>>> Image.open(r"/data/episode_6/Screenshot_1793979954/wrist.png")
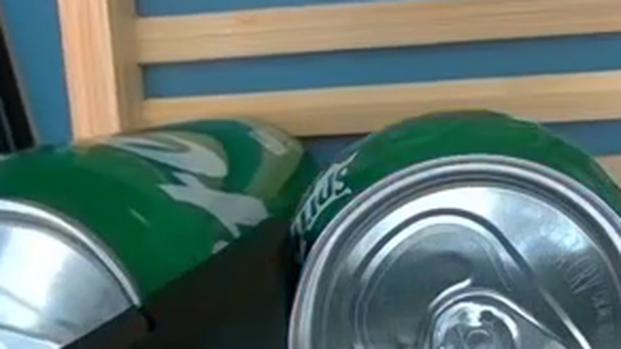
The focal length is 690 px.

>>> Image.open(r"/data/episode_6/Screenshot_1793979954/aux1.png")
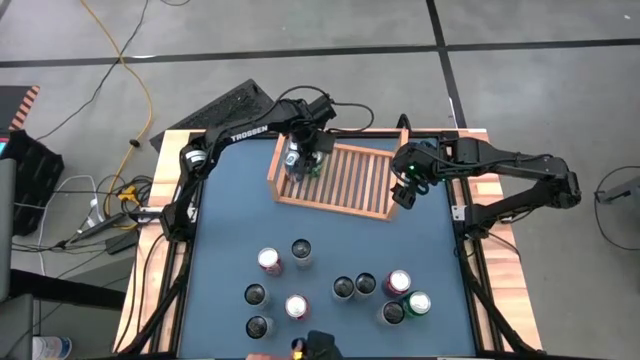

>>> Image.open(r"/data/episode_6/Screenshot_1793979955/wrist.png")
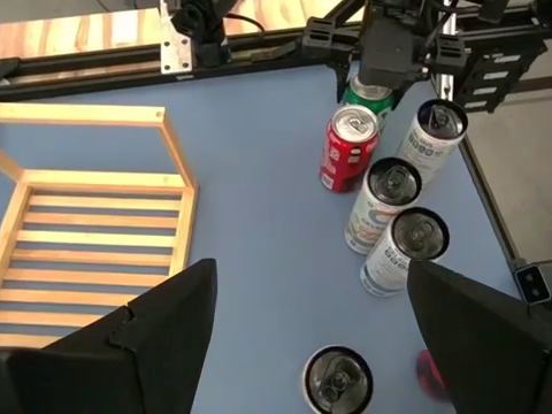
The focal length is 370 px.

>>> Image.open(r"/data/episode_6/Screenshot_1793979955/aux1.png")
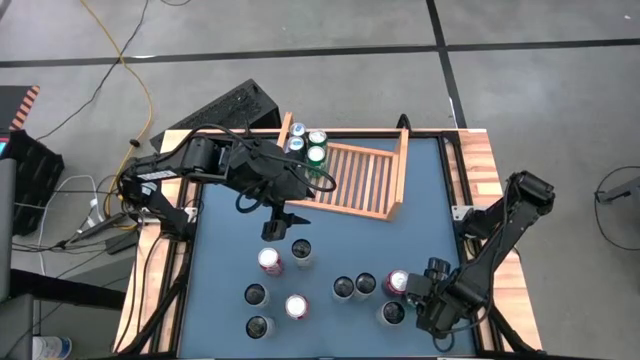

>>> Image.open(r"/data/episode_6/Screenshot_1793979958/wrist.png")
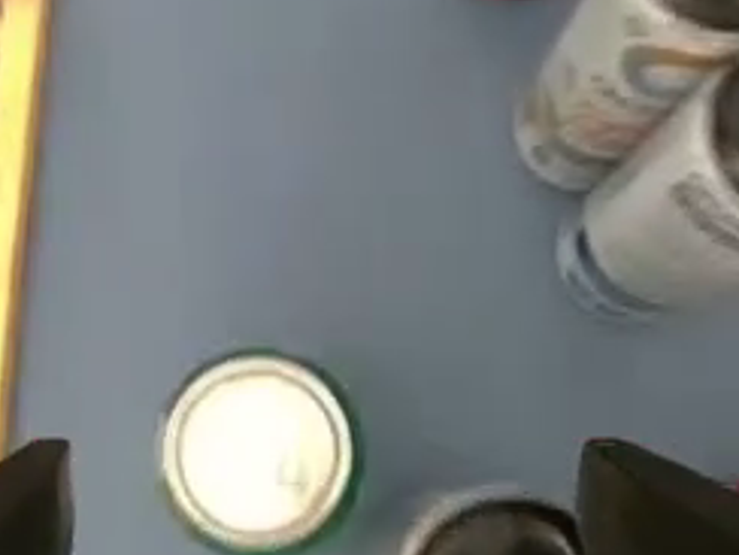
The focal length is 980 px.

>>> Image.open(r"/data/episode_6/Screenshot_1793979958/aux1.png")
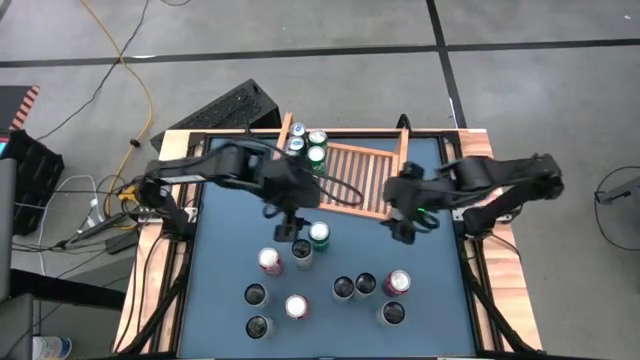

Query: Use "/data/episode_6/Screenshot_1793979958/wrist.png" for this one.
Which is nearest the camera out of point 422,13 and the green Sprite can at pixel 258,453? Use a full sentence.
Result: Between the green Sprite can at pixel 258,453 and point 422,13, the nearer to the camera turns out to be the green Sprite can at pixel 258,453.
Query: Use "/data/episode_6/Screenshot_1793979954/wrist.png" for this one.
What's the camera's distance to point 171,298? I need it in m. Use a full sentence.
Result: Point 171,298 sits 0.081 meters from the camera.
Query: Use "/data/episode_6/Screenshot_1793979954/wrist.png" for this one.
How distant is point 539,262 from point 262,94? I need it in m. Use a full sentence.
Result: The real-world distance between point 262,94 and point 539,262 is approximately 0.158 meters.
